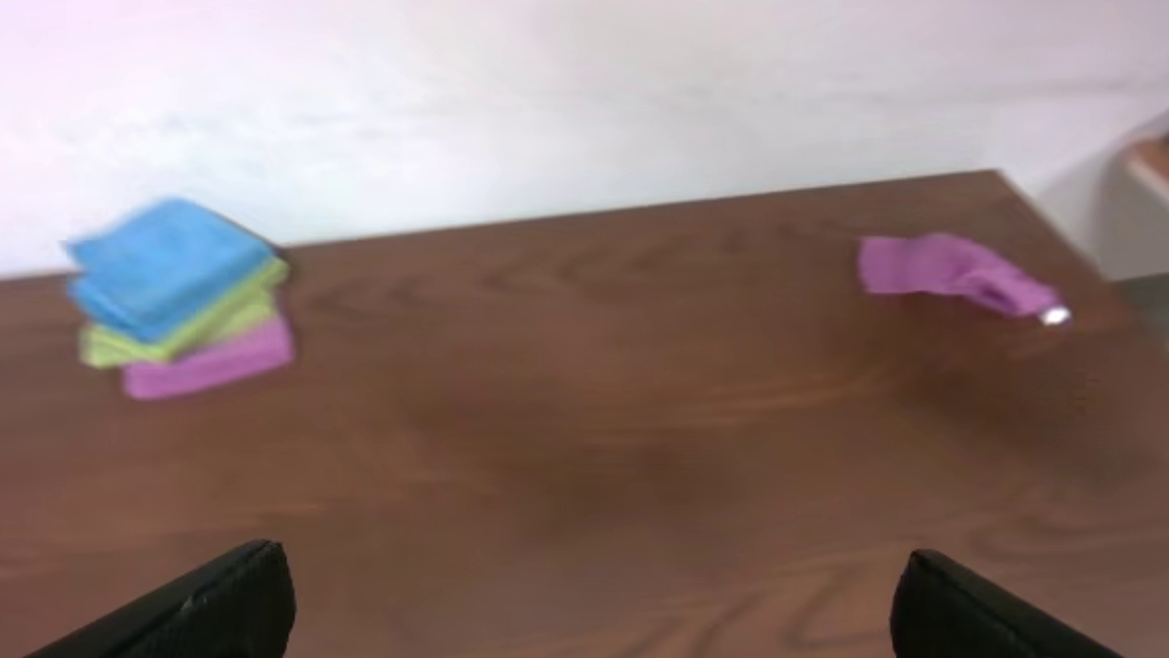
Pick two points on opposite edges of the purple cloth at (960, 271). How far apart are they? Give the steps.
Real size ≈ 25.1 cm
Endpoints: (859, 255), (1044, 285)
Size in the image = √((1044 - 859)² + (285 - 255)²) = 187 px
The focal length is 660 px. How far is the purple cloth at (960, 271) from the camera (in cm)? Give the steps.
Distance from the camera = focal length · real size / size in the image = 660 · 25.1 / 187 = 88.6 cm
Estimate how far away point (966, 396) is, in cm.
78.8
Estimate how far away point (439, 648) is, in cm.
55.2
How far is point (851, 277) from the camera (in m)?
0.891
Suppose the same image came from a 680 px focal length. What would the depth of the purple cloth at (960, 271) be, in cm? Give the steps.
Distance from the camera = focal length · real size / size in the image = 680 · 25.1 / 187 = 91.3 cm
